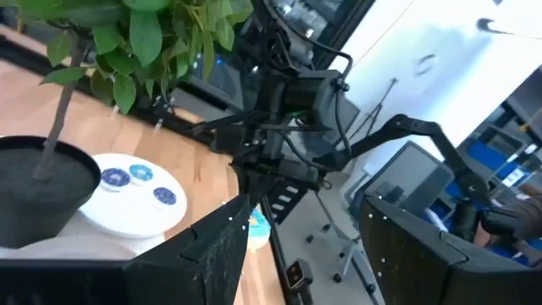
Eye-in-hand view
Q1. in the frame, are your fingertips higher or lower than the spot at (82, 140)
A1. lower

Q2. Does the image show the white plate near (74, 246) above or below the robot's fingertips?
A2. below

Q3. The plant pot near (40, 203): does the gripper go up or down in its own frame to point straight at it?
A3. down

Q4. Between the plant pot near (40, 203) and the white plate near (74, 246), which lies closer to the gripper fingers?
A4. plant pot

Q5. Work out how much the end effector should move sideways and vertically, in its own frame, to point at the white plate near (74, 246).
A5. 27.1 cm left / 17.7 cm down

